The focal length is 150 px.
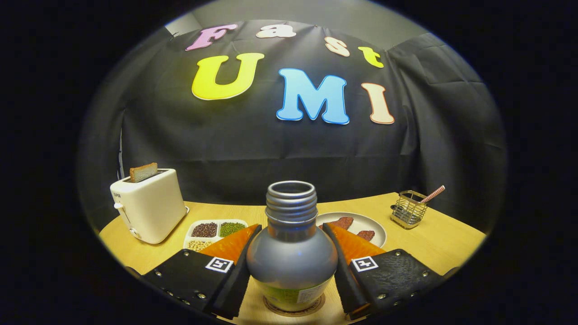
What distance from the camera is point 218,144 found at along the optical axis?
477 millimetres

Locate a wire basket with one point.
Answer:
(408, 210)

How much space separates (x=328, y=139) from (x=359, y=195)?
1.092ft

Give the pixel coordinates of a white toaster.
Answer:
(149,205)

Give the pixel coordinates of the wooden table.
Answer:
(451,239)

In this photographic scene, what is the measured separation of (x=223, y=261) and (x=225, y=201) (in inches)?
20.08

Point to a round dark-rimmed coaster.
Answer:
(293, 311)

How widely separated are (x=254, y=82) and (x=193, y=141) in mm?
350

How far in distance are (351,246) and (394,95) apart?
3.315 ft

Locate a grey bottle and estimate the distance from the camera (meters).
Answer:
(291, 257), 0.072 meters

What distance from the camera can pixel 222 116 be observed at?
1.526ft

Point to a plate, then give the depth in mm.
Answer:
(377, 230), 265 mm

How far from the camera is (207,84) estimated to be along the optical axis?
0.422m

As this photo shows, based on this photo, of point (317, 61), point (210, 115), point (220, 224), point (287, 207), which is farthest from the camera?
point (317, 61)

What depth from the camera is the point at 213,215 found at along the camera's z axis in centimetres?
37.3

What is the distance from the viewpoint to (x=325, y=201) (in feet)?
1.970

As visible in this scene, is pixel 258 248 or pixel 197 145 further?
pixel 197 145

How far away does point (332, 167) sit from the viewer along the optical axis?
1.920 feet

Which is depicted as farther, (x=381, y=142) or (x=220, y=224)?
(x=381, y=142)

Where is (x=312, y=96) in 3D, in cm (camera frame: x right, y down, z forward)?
(8.1, -33.7, 53.4)

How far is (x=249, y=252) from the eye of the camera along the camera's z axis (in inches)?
3.31

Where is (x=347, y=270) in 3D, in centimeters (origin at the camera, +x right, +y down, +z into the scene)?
(3.2, 6.8, 6.1)

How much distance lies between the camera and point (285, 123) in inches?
20.57
